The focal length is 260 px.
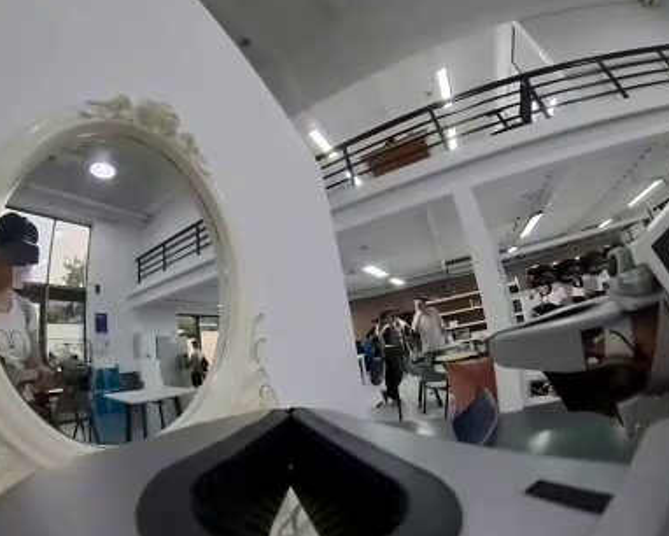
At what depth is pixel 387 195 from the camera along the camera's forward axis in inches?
128.16

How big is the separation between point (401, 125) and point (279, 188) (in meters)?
3.511

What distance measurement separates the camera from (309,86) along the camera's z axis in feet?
13.456

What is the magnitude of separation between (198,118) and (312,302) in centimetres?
68.8

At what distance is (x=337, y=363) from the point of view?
39.95 inches

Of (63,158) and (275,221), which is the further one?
(275,221)

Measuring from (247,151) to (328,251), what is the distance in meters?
0.608

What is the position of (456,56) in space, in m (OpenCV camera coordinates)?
(2.297, -3.715, 3.890)

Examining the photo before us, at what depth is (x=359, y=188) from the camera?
3.351m

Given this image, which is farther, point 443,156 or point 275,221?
point 443,156

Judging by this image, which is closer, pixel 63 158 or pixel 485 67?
pixel 63 158

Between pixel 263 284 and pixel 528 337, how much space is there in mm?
597

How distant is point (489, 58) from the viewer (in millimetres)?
3908

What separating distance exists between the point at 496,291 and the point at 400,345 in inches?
62.73

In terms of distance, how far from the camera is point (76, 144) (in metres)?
0.294

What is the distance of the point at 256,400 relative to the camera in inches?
20.69

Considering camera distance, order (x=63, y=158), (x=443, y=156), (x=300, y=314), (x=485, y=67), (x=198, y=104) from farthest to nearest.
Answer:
(x=485, y=67)
(x=443, y=156)
(x=300, y=314)
(x=198, y=104)
(x=63, y=158)

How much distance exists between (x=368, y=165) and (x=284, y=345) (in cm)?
336.5

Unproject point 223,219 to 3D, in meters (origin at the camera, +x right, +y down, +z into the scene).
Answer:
(-0.259, -0.116, 0.577)

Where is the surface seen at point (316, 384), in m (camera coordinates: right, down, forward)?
(-0.052, 0.375, 0.804)

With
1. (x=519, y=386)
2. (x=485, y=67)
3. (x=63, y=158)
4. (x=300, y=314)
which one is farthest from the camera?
(x=485, y=67)

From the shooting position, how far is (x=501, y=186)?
294.0 centimetres

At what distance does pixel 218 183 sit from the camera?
0.594m
